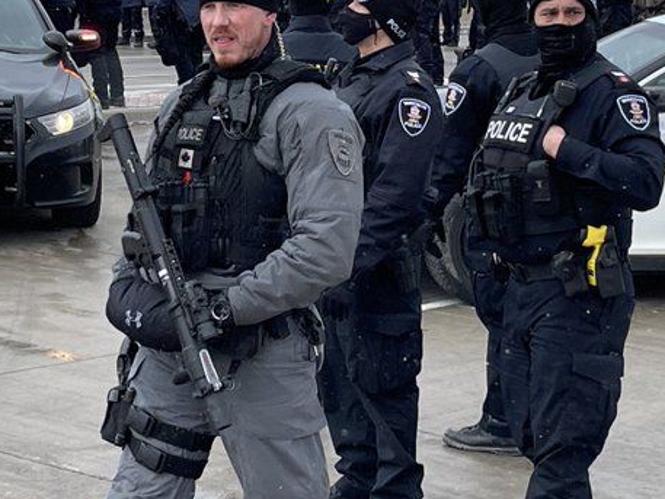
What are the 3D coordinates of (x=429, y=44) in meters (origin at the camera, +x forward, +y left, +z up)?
(18.60, -1.06, 2.22)

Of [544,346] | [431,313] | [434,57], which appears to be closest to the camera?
[544,346]

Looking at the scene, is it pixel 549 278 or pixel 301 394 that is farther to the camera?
pixel 549 278

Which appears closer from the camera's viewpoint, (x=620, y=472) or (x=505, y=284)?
(x=505, y=284)

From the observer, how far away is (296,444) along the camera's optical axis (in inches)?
150

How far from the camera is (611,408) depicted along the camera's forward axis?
4683 millimetres

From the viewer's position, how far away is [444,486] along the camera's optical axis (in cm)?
601

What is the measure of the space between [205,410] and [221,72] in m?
0.76

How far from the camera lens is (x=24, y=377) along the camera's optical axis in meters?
7.11

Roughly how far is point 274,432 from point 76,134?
21.2ft

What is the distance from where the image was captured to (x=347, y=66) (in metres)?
5.60

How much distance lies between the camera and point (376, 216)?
17.2 ft

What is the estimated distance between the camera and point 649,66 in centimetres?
865

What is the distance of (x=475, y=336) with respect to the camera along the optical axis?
26.7 ft

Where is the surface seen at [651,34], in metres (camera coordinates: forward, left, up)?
(9.09, -1.68, 1.14)

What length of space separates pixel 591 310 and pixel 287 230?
118 cm

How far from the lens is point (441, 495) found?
592 cm

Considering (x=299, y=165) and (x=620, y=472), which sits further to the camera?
(x=620, y=472)

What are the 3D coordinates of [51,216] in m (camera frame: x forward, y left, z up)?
(10.99, 1.80, 0.21)

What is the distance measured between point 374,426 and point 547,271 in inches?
41.4

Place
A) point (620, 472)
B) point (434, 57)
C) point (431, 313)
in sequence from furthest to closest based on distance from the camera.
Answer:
point (434, 57) > point (431, 313) > point (620, 472)

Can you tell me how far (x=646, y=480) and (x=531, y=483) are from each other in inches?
60.7

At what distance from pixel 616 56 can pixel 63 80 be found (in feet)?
11.1
